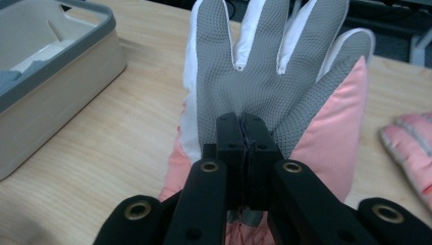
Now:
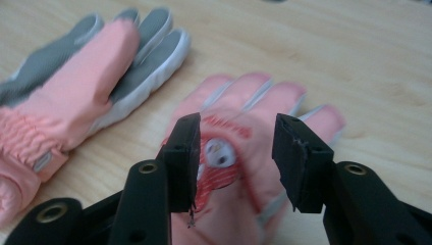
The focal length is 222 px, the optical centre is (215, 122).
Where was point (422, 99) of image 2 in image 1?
out of view
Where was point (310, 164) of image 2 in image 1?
on the gripper
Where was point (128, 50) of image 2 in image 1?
hidden
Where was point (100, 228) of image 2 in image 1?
on the gripper
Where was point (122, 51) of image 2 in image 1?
hidden
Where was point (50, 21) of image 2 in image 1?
[155, 120]
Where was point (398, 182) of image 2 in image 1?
out of view
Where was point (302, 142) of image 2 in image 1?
on the gripper
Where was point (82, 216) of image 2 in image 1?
on the gripper
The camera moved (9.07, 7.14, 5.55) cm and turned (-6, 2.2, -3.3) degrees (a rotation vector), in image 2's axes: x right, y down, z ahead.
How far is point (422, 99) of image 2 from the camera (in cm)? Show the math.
In image 1: out of view, so can't triangulate
Estimated depth ~ 21.2 cm
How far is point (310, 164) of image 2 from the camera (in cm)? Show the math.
In image 1: it moves with the camera, so can't triangulate
Estimated depth ~ 7.2 cm
